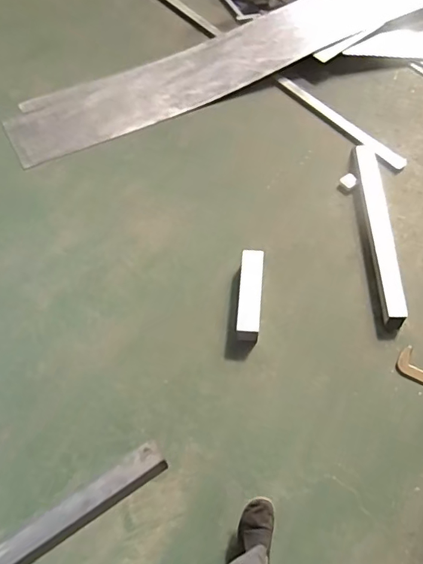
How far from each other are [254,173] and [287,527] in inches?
54.83

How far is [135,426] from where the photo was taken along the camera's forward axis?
1.537m

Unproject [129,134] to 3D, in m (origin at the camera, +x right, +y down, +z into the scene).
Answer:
(-0.368, -0.678, 2.223)

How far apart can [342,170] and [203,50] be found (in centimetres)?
100.9

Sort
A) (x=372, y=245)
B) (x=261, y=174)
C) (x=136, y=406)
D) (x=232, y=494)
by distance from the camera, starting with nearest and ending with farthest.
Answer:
(x=232, y=494)
(x=136, y=406)
(x=372, y=245)
(x=261, y=174)

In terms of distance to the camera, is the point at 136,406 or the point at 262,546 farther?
the point at 136,406

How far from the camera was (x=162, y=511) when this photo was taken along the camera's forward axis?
1386 mm

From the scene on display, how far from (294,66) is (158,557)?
2209 millimetres

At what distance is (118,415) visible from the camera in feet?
5.125

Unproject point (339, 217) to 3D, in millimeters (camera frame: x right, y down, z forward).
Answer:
(537, -266, 1907)

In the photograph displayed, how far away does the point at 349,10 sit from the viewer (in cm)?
242.0

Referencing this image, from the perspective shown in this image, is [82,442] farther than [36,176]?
No

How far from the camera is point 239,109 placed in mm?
2246

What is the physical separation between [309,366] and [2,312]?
1.119 m

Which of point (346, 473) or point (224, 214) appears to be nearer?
point (346, 473)

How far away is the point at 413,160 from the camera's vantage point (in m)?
2.052

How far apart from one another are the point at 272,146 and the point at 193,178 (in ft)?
1.284

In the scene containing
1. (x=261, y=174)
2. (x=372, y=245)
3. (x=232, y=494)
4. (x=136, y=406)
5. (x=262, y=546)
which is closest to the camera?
(x=262, y=546)

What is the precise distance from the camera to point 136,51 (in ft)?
8.113

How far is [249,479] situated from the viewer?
55.68 inches

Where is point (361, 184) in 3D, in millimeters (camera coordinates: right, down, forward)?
(636, -409, 1933)

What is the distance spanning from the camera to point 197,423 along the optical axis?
1.519 meters

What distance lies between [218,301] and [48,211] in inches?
32.43
